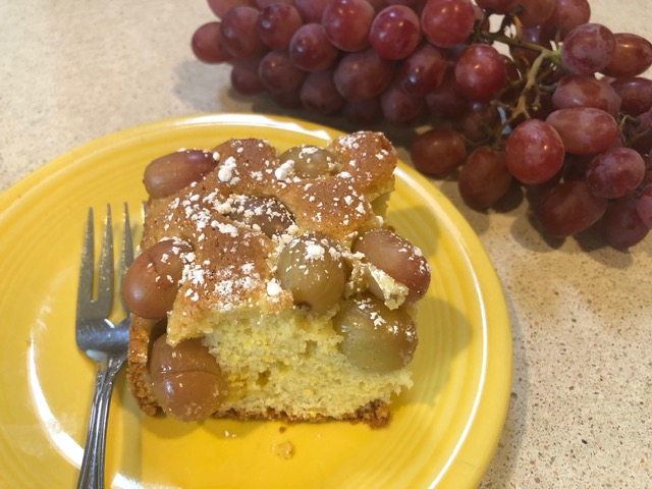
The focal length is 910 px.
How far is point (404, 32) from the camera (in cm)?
29.6
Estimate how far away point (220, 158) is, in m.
0.268
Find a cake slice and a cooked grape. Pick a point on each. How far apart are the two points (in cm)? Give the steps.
Cake slice: at (273, 284), depth ≈ 23.5 cm
Cooked grape: at (375, 334), depth ≈ 23.9 cm
Gap in the image plane ≈ 3.0 cm
Depth gap = 23.9 - 23.5 = 0.4 cm
Total distance = sqrt(gap in the image plane^2 + depth gap^2) = sqrt(3.0^2 + 0.4^2) = 3.0 cm
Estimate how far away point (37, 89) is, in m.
0.361
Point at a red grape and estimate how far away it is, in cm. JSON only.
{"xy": [584, 129], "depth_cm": 28.4}
